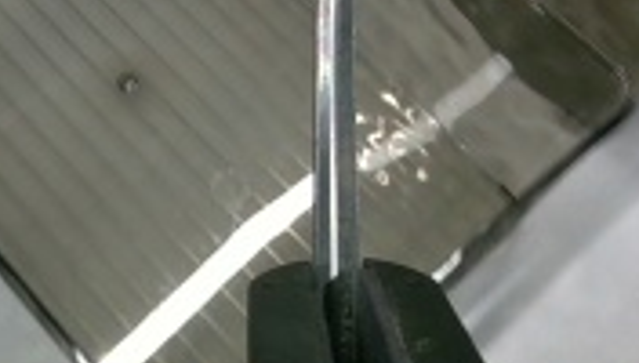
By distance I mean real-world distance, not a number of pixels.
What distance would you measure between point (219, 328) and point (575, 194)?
13.6 cm

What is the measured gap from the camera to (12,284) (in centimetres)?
24.9

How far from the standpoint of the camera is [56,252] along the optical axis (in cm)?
25.4

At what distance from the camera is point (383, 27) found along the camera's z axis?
0.281m

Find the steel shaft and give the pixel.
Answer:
[335,110]

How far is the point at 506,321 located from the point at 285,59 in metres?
0.123

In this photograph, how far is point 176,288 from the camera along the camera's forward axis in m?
0.253

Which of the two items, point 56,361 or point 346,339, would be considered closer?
point 346,339

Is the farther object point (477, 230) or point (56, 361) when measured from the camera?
point (477, 230)

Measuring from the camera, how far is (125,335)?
0.244 metres

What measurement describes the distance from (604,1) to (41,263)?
196 millimetres

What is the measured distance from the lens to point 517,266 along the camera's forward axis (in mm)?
273

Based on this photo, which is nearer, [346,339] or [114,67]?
[346,339]

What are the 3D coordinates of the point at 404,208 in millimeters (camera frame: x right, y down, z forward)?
(29, 10, 276)

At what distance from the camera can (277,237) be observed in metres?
0.266

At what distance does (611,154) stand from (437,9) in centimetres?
9.3

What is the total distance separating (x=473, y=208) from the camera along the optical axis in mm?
279

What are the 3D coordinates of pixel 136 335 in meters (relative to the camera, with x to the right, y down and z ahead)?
(-0.059, 0.049, 0.245)
